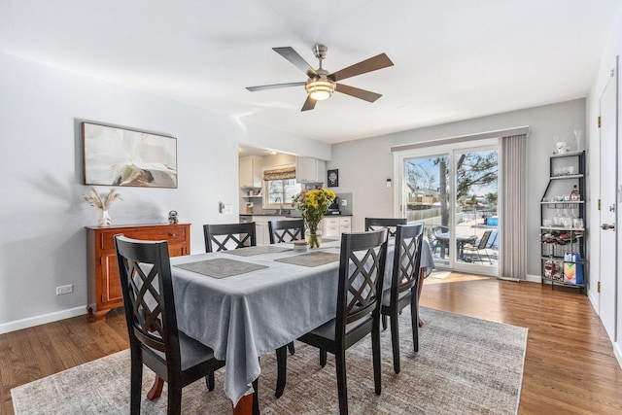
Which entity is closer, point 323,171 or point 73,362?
point 73,362

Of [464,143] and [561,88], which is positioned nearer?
[561,88]

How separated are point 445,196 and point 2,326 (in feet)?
18.2

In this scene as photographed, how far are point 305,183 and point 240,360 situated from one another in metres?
5.48

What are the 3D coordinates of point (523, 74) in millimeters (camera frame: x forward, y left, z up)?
(3086, -2126, 1333)

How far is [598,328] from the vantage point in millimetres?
2660

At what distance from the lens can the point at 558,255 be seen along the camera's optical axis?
4031 millimetres

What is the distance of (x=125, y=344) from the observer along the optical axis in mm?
2439

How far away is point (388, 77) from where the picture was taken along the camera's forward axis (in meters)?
3.12

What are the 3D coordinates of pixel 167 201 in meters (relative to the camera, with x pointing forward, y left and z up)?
(3.71, 1.72, 0.07)

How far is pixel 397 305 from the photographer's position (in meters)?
2.04

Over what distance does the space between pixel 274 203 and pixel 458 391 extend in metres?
5.59

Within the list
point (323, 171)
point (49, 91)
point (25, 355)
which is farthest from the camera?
point (323, 171)

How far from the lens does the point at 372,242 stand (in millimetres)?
1629

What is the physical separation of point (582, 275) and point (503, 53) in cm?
286

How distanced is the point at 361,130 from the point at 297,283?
14.0 ft

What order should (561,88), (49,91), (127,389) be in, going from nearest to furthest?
(127,389) → (49,91) → (561,88)

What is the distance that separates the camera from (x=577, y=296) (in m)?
3.57

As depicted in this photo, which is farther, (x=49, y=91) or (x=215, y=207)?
(x=215, y=207)

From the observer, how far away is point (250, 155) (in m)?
7.04

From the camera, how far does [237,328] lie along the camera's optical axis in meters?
1.20

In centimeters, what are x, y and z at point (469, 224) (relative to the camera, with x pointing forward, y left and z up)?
(484, -249, -27)

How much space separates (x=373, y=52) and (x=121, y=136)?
2.70 m
